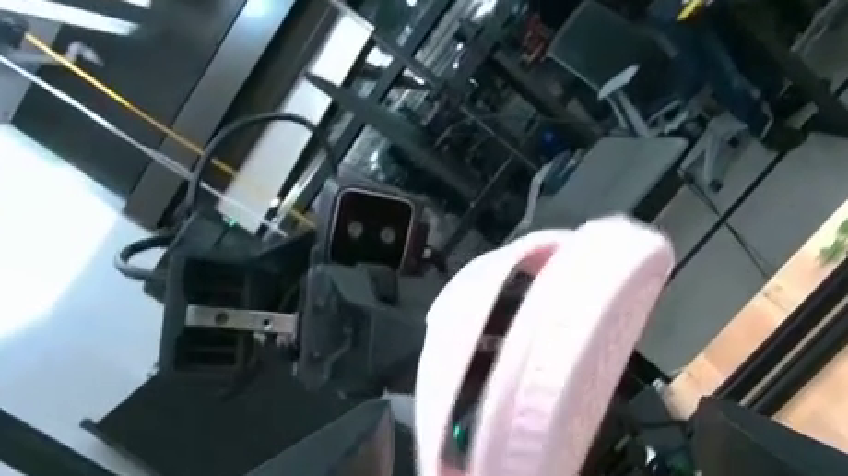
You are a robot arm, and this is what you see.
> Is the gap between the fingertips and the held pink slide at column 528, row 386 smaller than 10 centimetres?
Yes
